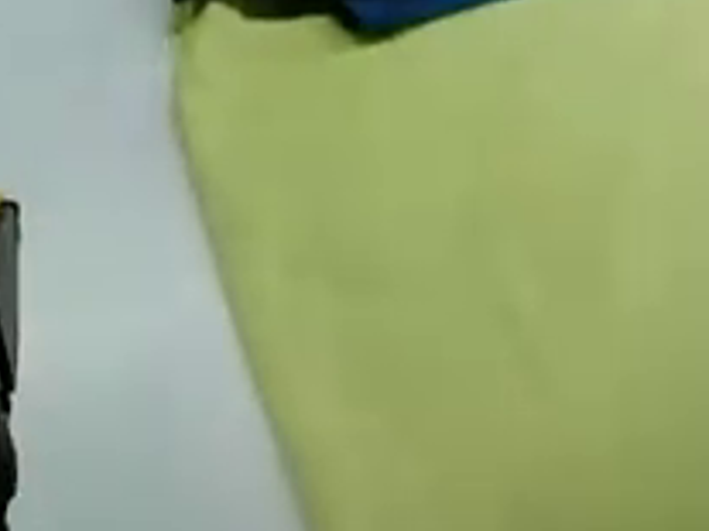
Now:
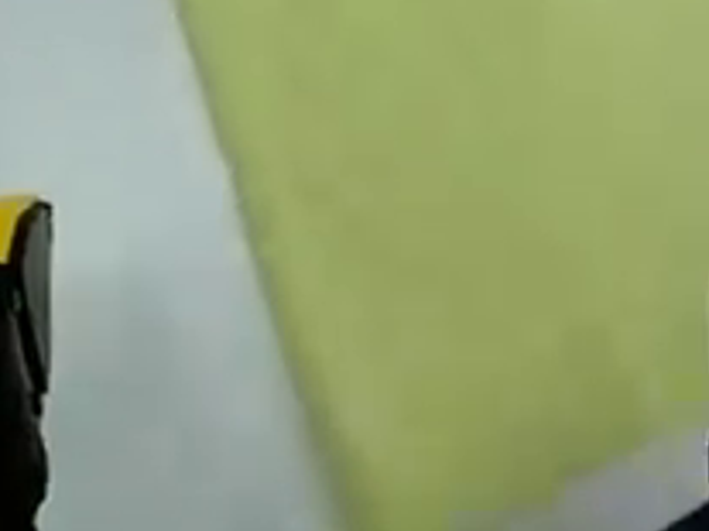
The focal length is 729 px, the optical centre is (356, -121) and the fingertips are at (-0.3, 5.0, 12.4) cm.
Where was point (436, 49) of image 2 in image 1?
[494, 346]
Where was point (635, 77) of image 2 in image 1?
[683, 347]
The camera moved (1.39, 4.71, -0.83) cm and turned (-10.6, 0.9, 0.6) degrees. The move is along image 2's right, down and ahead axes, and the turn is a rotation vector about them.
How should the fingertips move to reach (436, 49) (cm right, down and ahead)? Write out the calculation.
In image 1: (494, 346)
Lens distortion: too large to triangulate
Depth ≈ 18.9 cm
Right of the camera = (x - centre x) × depth / focal length = (436 - 356) × 18.9 / 729 = 2.1 cm
Down from the camera = (y - centre y) × depth / focal length = (49 - (-121)) × 18.9 / 729 = 4.4 cm
Offset = (right, down, depth) - fingertips = (2.1, 4.4, 18.9) - (-0.3, 5.0, 12.4) = (2.4, -0.6, 6.5) cm
Between the fingers? no
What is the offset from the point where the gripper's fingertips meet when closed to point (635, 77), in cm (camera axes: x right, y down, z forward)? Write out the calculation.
In image 1: (683, 347)
Lens distortion: too large to triangulate
Depth ≈ 19.2 cm
Right of the camera ≈ 8.0 cm
Down from the camera ≈ 5.6 cm
Offset = (right, down, depth) - fingertips = (8.0, 5.6, 19.2) - (-0.3, 5.0, 12.4) = (8.3, 0.6, 6.8) cm
Between the fingers? no
